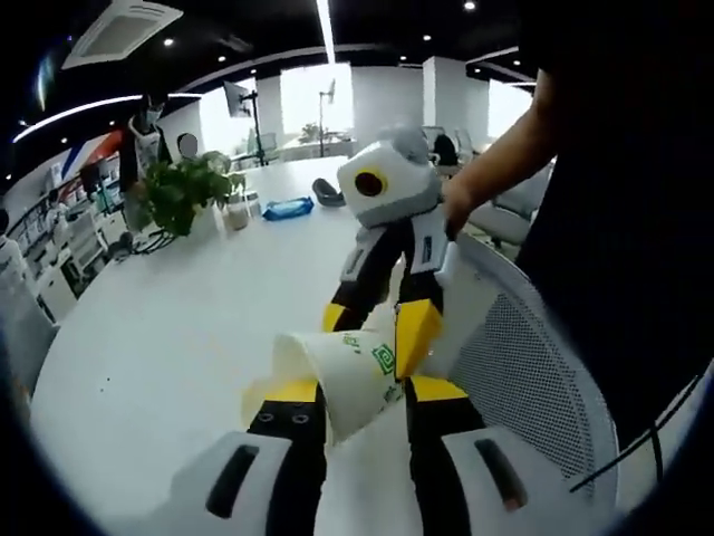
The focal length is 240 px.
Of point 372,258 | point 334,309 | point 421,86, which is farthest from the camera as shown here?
point 421,86

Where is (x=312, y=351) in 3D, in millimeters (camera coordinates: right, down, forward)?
(-24, 40, 106)

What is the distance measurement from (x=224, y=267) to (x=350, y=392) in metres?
0.56

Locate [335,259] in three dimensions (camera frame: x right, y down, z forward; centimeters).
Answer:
(-6.4, -1.9, 54.8)

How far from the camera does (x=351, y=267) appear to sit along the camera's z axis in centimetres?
21.1

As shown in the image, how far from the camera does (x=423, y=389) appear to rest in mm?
91

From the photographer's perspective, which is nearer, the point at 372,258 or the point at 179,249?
the point at 372,258

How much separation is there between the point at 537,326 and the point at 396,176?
0.21m

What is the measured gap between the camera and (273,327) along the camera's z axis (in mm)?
381

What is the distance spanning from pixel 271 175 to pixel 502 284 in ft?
4.92

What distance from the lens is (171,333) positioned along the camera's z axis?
0.35 metres

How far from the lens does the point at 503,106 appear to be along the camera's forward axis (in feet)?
12.63

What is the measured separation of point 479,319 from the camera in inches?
11.41

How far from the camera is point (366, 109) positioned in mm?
4523

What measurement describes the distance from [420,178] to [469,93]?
18.174 feet

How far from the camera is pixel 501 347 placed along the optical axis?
0.25 metres

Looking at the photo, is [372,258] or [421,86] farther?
[421,86]

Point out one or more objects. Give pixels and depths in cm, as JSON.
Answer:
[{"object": "blue packet", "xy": [288, 208], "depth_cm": 76.6}, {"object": "potted plant", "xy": [179, 190], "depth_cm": 50.2}]
